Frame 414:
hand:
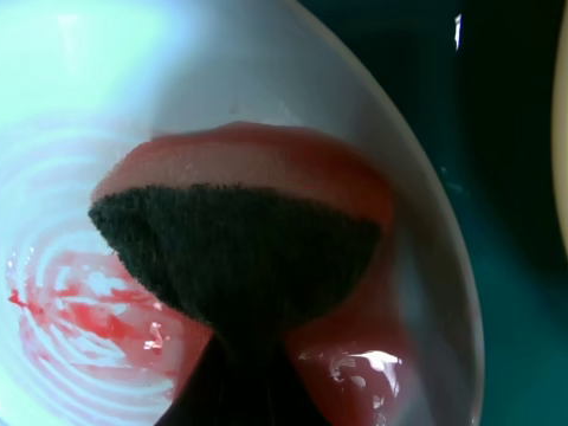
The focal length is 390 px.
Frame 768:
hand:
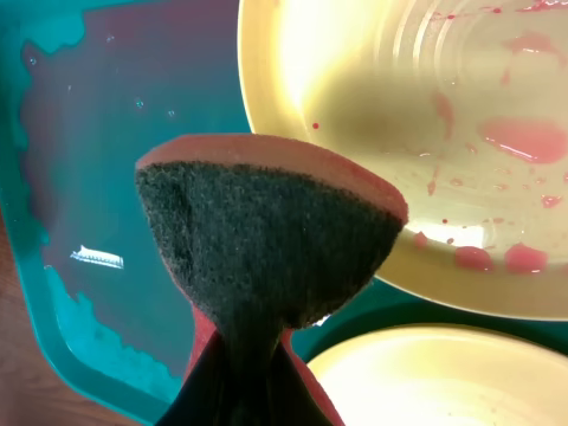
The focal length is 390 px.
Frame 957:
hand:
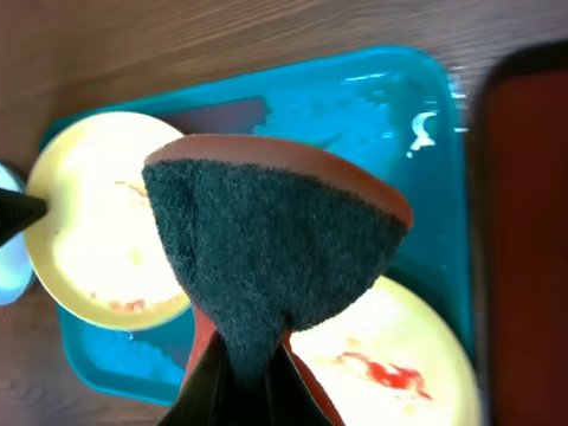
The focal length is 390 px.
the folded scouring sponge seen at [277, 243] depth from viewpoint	7.7 centimetres.
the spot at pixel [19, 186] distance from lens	42.0 centimetres.
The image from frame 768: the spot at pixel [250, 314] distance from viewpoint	7.9 centimetres.
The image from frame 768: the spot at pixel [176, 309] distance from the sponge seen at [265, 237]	20.0 centimetres.
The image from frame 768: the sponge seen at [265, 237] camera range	7.6 centimetres.
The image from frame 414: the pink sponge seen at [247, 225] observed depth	8.2 centimetres.
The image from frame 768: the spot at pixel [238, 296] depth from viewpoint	7.8 centimetres.
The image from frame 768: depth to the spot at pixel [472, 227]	16.4 centimetres.
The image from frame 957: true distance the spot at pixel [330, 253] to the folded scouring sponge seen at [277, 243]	1.1 centimetres.
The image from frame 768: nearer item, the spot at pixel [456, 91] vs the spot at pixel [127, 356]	The spot at pixel [456, 91].
